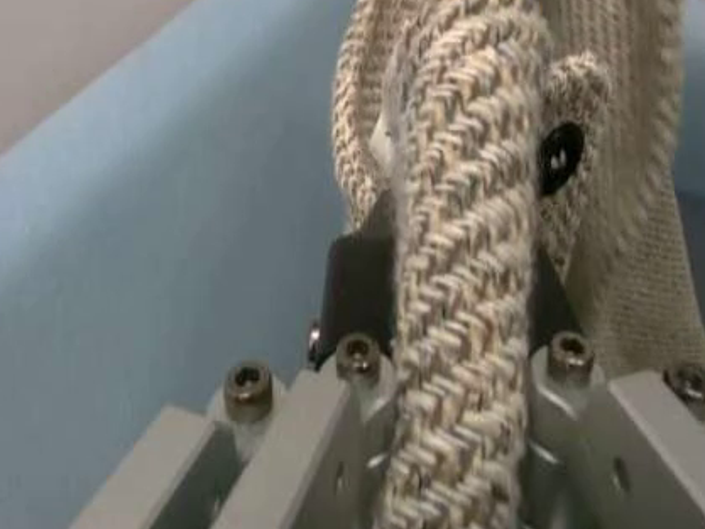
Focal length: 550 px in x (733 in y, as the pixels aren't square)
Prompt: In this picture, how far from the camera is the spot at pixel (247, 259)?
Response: 59.6 cm

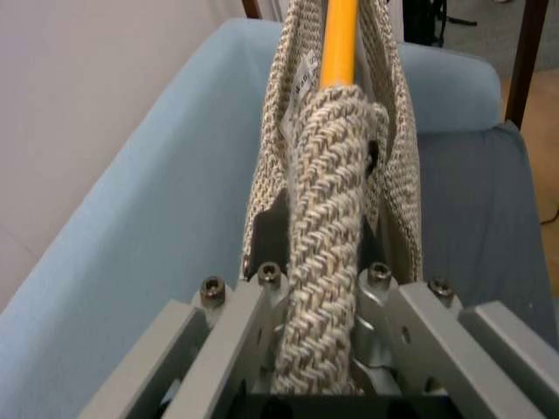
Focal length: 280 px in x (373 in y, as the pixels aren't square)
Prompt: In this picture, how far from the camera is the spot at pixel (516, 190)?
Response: 58.3 cm

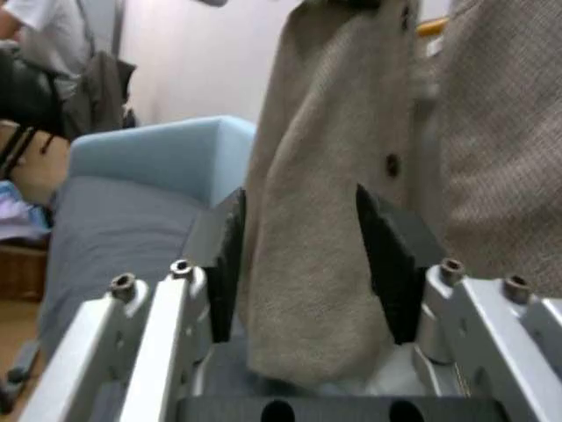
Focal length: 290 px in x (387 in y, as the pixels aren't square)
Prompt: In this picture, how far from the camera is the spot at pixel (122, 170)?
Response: 123.1 cm

